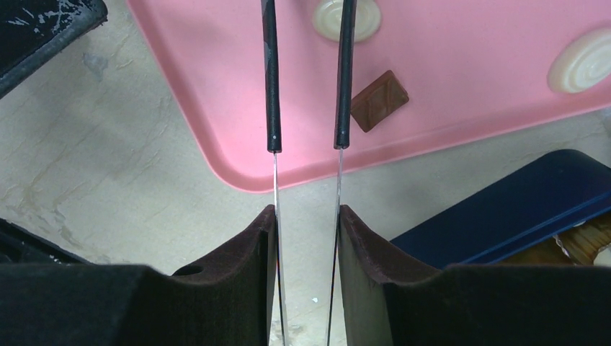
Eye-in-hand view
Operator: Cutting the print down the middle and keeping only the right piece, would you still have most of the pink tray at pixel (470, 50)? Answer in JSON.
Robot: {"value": "yes"}
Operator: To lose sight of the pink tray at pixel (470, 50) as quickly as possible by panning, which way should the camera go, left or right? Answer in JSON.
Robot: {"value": "left"}
